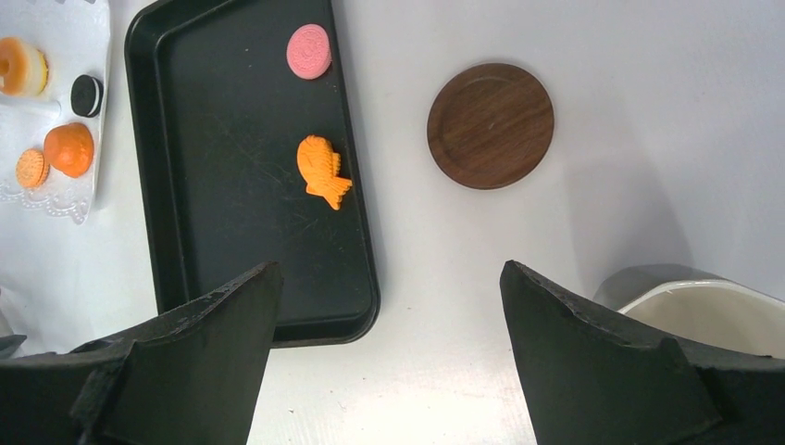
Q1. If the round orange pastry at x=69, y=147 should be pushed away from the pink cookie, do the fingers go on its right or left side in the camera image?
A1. Right

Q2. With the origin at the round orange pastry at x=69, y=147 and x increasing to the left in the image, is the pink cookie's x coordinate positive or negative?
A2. Negative

